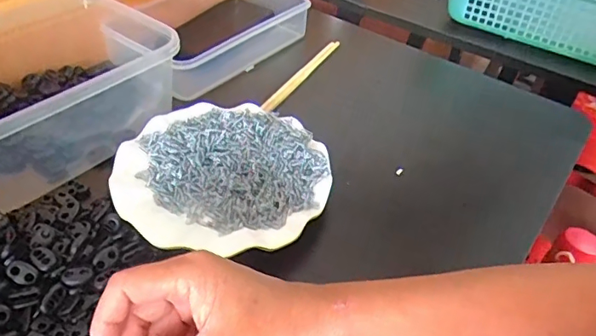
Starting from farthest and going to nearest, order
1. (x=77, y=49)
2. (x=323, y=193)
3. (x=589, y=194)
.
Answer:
(x=589, y=194) > (x=77, y=49) > (x=323, y=193)

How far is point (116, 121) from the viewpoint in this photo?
0.500 meters

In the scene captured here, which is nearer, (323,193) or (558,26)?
(323,193)

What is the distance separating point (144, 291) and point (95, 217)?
6.21 inches

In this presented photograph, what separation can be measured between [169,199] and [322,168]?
0.443 feet

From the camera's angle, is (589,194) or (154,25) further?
(589,194)

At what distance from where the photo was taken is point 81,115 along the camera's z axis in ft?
1.631

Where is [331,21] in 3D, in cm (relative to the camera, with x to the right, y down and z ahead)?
(4.9, -21.2, 73.2)

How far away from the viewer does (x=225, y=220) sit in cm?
41.3

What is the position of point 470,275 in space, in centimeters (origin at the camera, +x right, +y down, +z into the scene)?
(11.3, 7.0, 33.1)

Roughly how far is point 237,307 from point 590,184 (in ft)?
4.963

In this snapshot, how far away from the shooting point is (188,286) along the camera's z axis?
0.273 metres

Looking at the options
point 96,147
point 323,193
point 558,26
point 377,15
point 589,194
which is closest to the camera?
point 323,193

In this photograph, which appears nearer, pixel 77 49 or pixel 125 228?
pixel 125 228

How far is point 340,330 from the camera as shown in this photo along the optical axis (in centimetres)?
28.4

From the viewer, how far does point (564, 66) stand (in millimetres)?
669

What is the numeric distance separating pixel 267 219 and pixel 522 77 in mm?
459

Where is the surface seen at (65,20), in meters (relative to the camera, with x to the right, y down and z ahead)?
(-0.259, -0.164, 0.563)

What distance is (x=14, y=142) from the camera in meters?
0.462

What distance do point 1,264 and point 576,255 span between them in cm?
66.2

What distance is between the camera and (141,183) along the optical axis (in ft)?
1.422

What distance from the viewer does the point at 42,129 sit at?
18.74 inches

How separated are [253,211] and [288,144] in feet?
0.256
